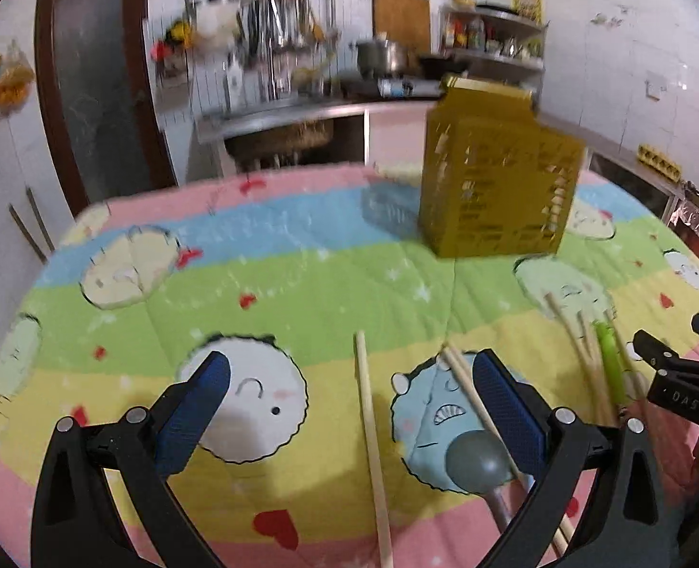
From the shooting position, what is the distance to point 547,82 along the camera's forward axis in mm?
1305

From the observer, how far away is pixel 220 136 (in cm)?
78.4

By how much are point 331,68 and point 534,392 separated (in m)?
1.657

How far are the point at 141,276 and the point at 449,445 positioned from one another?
307mm

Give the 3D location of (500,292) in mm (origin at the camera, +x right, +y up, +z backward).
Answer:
(127, -8, -227)

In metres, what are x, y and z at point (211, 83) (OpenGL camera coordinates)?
(-0.659, 0.946, -1.052)

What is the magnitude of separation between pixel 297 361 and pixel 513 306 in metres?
0.173

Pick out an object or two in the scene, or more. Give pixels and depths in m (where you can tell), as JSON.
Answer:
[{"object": "smooth grey-green plastic-looking spoon", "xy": [479, 462], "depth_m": 0.131}, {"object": "perforated mustard-yellow plastic holder", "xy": [498, 177], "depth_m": 0.215}, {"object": "green utensil", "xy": [610, 368]}]

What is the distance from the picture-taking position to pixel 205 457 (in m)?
0.136

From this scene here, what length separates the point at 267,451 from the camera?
143 mm

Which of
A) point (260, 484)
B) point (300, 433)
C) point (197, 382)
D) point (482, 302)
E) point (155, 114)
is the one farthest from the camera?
point (155, 114)

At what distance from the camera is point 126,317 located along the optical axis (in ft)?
0.689

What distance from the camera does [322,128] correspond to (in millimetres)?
1014

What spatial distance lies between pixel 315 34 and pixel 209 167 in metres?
0.876

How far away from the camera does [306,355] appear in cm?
19.3

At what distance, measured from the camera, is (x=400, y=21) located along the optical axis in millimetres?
1202

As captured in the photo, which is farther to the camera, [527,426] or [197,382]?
[197,382]

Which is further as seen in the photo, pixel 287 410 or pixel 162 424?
pixel 287 410
